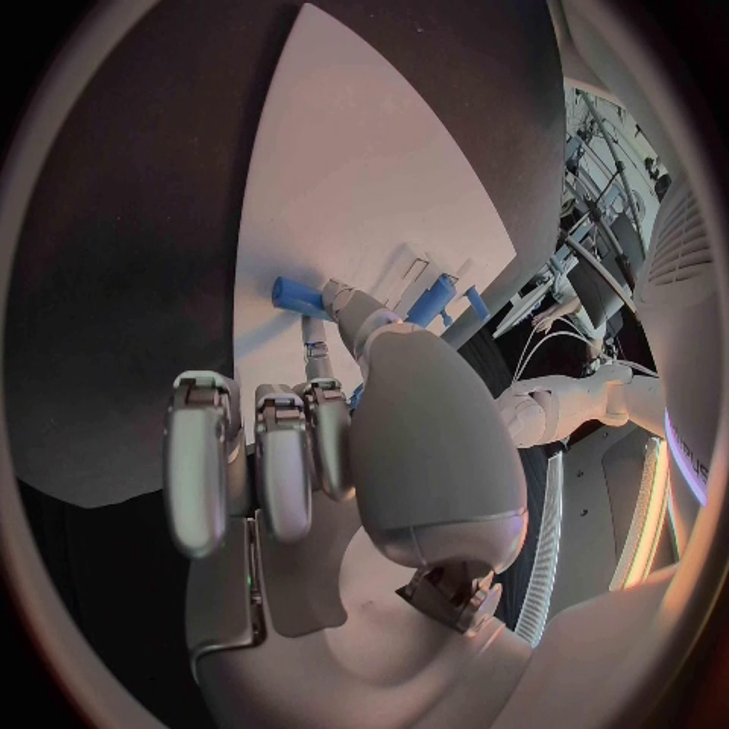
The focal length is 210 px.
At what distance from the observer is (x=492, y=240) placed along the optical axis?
0.197 metres

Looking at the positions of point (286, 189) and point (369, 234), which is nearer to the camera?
point (286, 189)

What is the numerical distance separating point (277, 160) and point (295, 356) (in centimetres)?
13.3

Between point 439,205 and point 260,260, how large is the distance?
12.2 cm

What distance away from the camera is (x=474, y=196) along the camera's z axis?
12.9cm

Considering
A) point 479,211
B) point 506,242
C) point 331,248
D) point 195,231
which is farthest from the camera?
point 506,242

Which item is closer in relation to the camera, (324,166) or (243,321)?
(324,166)

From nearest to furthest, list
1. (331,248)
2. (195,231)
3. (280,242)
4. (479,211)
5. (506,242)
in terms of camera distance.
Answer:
(195,231)
(280,242)
(331,248)
(479,211)
(506,242)

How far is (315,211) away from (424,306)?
12.3cm

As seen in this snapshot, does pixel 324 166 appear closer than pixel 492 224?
Yes

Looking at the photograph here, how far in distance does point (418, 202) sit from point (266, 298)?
10.7 centimetres

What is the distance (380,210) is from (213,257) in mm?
92

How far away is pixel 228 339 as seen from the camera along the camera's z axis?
0.397 feet

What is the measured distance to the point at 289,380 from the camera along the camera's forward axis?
0.207 m

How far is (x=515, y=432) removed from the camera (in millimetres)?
301

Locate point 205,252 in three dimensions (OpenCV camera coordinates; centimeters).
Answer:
(-7.1, -4.1, 7.4)

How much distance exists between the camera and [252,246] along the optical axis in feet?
0.274

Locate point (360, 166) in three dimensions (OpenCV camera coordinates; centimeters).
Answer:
(0.1, -7.5, 8.0)

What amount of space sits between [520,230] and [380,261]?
0.250m

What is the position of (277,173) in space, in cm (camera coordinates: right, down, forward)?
(-3.3, -6.2, 6.5)

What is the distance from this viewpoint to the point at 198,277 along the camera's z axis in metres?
0.079

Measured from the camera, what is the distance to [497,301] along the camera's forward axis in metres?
0.479

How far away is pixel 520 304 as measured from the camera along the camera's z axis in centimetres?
130.4
